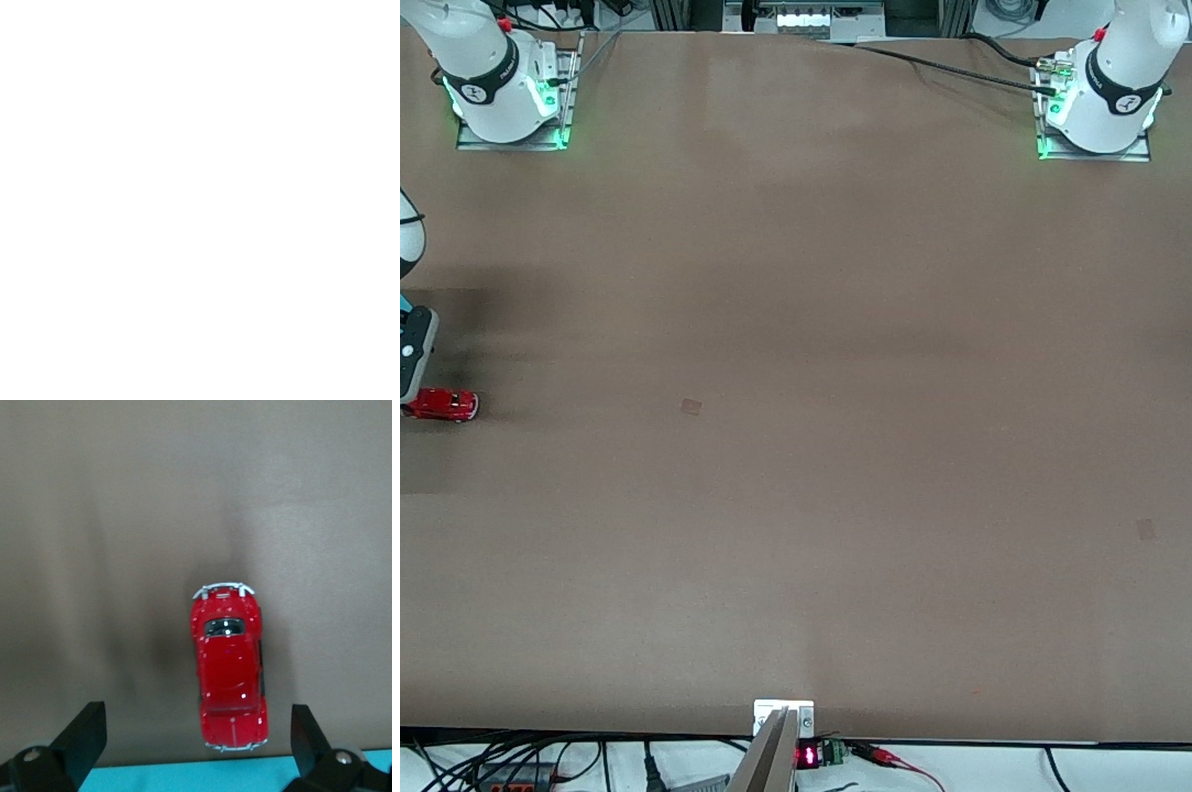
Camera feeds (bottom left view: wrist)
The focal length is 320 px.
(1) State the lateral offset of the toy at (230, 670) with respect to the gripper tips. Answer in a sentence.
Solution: With respect to the gripper tips, the lateral displacement of the toy at (230, 670) is 0.015 m to the right.
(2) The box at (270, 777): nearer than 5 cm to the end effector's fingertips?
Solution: no
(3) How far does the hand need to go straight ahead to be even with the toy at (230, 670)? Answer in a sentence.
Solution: The fingertips would draw even with the toy at (230, 670) after a forward move of 0.027 m.
